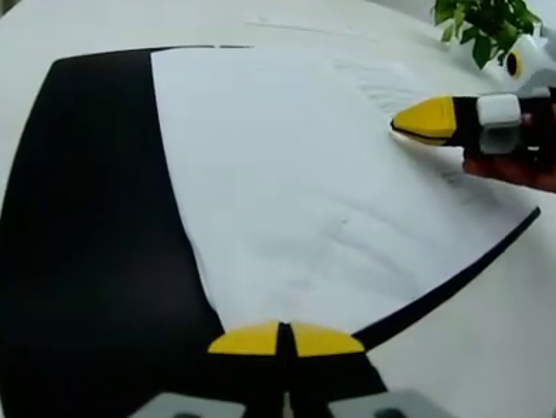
1. What depth does the camera see pixel (478, 323) at?
That's 151 millimeters.
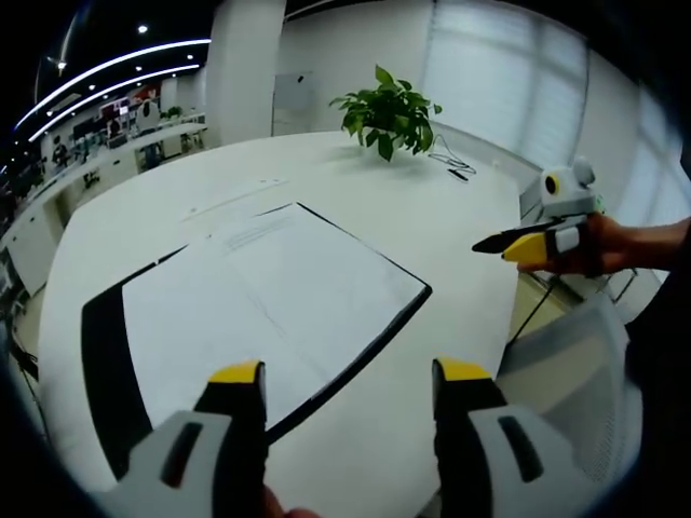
2. What depth does the camera see pixel (504, 177) at?
That's 1216 millimeters.
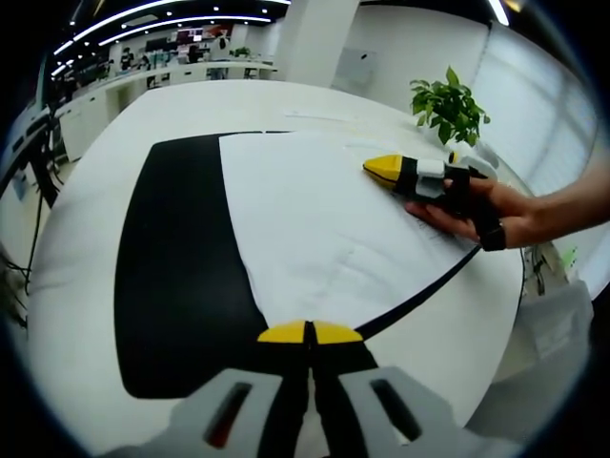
3. What depth does the camera see pixel (306, 66) at?
That's 2067 millimeters.
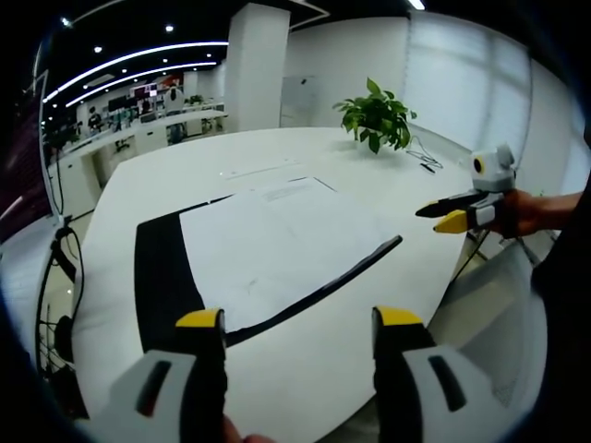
4. What depth does the camera see pixel (205, 295) at?
That's 233 millimeters.
